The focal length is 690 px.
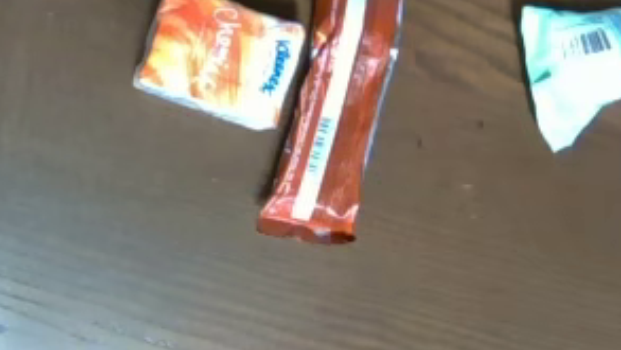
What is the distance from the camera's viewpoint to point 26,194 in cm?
33.4

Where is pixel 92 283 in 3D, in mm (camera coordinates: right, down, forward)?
(-114, 57, 348)

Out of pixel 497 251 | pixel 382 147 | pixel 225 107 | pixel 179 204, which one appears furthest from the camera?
pixel 497 251

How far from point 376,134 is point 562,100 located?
105 millimetres

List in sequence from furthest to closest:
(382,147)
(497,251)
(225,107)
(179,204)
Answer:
(497,251) > (382,147) > (179,204) > (225,107)

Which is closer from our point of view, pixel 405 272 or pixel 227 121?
pixel 227 121

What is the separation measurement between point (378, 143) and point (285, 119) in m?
0.055

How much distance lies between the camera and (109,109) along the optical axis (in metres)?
0.344

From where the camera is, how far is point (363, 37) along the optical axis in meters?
0.349

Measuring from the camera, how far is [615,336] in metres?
0.450

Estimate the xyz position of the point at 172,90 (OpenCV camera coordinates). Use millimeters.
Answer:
(-67, -41, 326)

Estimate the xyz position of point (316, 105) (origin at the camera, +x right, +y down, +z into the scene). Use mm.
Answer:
(2, -35, 354)

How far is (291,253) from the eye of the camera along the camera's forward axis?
38.1 centimetres

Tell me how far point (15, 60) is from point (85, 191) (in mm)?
76

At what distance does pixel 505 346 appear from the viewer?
42.7 cm

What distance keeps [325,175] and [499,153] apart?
11.5 cm

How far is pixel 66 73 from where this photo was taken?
0.336m

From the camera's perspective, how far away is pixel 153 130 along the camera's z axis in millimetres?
352

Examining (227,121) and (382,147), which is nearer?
(227,121)

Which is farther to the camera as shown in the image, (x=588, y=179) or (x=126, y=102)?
(x=588, y=179)

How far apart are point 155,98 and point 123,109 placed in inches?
0.69

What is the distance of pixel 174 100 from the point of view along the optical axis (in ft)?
1.089

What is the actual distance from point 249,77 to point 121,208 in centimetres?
9.5
